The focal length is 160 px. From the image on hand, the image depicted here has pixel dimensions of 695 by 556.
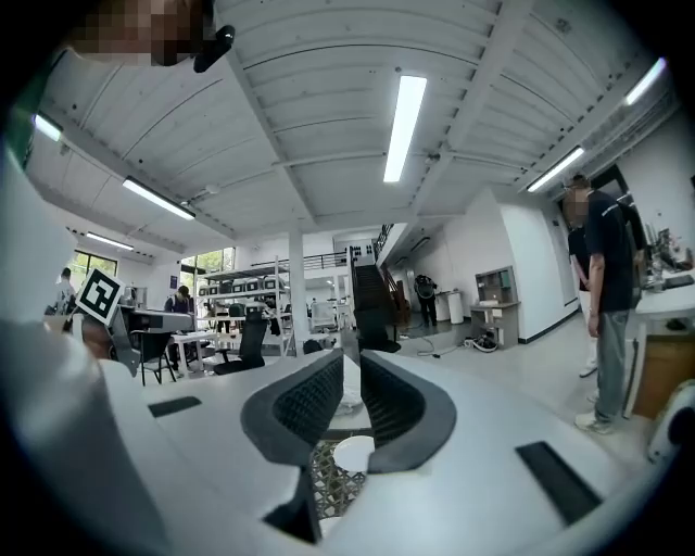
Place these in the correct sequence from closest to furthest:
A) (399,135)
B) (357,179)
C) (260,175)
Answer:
(399,135)
(260,175)
(357,179)

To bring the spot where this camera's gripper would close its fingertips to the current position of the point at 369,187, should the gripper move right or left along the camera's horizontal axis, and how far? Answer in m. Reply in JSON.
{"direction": "right", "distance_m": 0.314}

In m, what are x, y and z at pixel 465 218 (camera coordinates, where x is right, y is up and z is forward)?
(2.532, 1.173, 3.125)

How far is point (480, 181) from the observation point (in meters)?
2.266

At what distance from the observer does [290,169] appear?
73.30 inches

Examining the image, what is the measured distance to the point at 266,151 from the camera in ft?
5.008

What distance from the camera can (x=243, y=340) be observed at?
79.14 inches

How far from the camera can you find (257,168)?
177.1cm

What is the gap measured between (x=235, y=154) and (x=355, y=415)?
313.0cm

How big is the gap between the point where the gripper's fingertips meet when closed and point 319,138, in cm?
211.7

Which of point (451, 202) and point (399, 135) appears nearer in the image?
point (399, 135)

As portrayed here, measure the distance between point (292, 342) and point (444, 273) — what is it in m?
4.207

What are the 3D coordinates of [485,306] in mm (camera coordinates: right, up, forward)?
(2345, -611, 2356)

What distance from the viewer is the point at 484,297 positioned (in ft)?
8.993

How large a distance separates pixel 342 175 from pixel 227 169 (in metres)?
1.584

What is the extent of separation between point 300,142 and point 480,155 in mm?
2462

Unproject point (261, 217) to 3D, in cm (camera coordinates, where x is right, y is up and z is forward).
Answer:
(-180.0, 108.3, 297.1)

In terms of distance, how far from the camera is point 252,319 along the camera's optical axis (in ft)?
7.106

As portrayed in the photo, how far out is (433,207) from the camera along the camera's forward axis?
3.123 metres

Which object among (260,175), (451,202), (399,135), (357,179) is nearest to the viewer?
(399,135)

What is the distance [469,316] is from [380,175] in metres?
3.598

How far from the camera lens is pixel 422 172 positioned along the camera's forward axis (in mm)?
2181

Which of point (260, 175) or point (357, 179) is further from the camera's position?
point (357, 179)

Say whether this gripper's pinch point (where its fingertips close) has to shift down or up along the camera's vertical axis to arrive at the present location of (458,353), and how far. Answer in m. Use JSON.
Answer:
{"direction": "down", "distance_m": 1.320}

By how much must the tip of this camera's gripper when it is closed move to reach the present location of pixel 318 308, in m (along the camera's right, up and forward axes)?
(-0.661, -0.719, 3.213)

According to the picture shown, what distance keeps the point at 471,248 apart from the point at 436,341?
2.105 m
